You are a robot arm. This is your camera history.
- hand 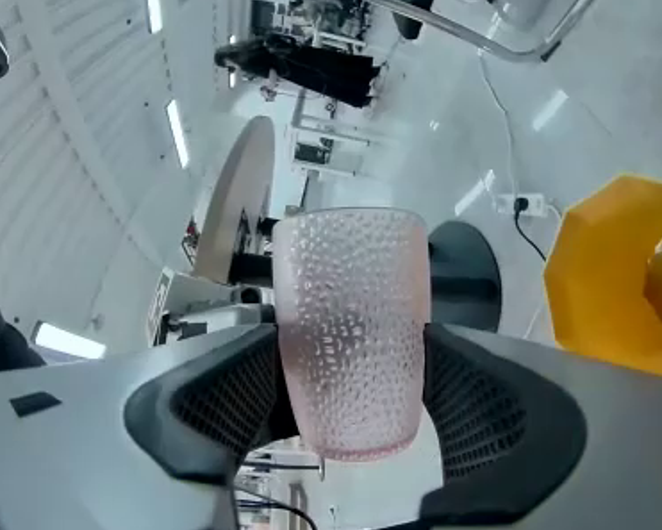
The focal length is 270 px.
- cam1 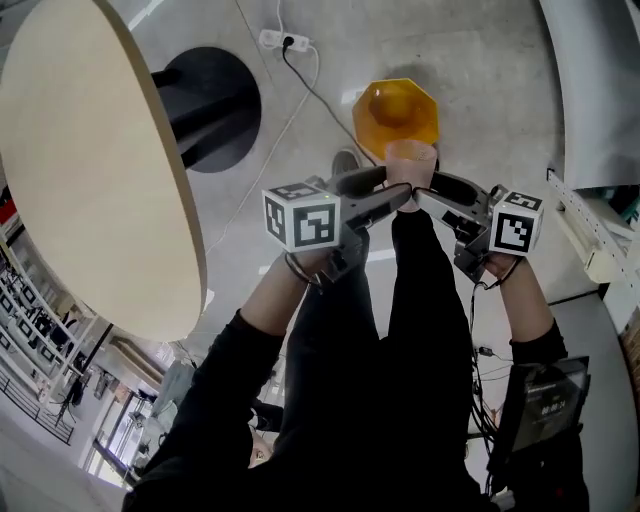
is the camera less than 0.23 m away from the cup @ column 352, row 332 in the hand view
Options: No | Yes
Yes
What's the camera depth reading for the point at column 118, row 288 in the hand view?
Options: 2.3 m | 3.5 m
3.5 m
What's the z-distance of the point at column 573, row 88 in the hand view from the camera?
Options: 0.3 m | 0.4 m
0.4 m
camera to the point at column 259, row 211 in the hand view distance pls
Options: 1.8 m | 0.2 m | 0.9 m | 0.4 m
0.9 m
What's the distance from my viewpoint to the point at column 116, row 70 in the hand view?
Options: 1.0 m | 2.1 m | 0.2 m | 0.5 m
2.1 m
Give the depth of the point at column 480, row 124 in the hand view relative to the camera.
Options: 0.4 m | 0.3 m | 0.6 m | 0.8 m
0.8 m
